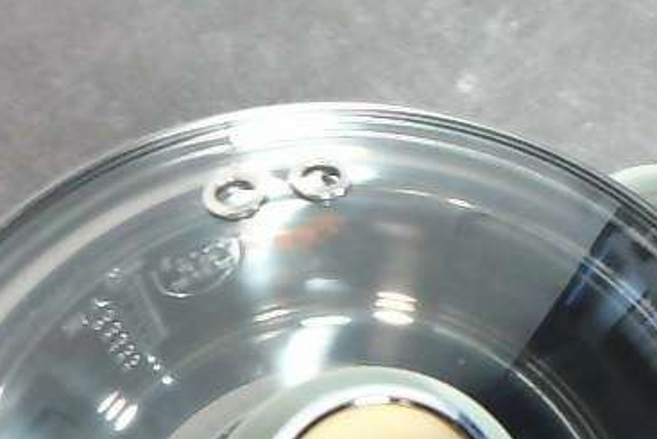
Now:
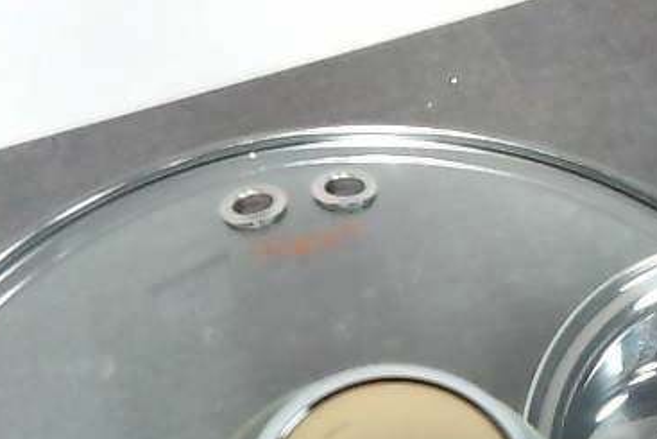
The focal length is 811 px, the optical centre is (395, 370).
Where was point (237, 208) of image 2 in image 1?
moved
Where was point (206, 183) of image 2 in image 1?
moved
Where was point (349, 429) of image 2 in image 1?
moved
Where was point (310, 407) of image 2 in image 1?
moved
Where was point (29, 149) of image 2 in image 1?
out of view
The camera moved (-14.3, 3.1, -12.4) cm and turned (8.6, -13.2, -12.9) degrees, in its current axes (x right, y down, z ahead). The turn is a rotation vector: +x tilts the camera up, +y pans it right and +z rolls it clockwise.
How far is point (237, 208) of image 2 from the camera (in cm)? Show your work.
In image 1: it moved, so can't triangulate
Depth by eye ≈ 19.0 cm
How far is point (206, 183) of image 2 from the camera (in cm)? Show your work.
In image 1: it moved, so can't triangulate
Depth by eye ≈ 18.4 cm
